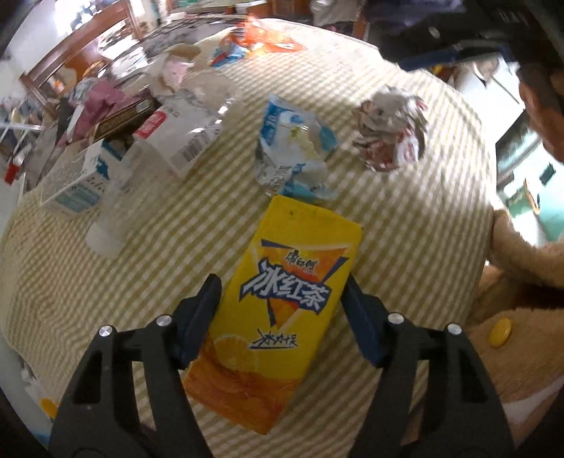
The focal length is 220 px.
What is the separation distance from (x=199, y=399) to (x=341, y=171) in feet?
0.63

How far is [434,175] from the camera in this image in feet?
0.56

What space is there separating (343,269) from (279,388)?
0.07 metres

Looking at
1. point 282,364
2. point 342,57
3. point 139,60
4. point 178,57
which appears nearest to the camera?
point 282,364

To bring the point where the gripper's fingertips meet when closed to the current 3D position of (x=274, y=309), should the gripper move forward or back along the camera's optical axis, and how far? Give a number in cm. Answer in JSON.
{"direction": "back", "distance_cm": 2.8}

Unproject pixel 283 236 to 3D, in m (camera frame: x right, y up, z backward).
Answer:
(0.002, -0.008, -0.116)

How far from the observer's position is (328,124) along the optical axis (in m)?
0.19

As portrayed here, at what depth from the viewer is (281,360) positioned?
0.09 metres

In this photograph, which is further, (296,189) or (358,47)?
(358,47)

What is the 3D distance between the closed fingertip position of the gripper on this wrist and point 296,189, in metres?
0.06

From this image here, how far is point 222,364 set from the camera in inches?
3.59

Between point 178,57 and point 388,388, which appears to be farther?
point 178,57

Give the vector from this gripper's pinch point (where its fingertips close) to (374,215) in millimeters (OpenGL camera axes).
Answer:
(74, 39, -27)

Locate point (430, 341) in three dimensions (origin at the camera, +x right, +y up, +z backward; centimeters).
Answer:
(6.1, -4.9, -6.2)

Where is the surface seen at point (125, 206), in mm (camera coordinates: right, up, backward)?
(-113, 10, -129)

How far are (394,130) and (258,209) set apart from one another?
11.8 cm

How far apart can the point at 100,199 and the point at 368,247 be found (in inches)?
9.65

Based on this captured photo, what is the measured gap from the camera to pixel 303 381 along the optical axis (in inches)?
4.55

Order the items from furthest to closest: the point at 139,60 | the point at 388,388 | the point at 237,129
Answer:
the point at 139,60
the point at 237,129
the point at 388,388

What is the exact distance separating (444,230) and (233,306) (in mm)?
177

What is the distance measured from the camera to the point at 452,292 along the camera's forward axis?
13.0cm

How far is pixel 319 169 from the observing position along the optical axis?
0.14 m

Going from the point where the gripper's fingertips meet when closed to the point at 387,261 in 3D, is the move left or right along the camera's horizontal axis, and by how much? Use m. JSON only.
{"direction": "right", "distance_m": 0.079}

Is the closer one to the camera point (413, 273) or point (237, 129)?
point (413, 273)

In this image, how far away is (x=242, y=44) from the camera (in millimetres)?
205

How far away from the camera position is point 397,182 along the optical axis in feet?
0.55

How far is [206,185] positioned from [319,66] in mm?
222
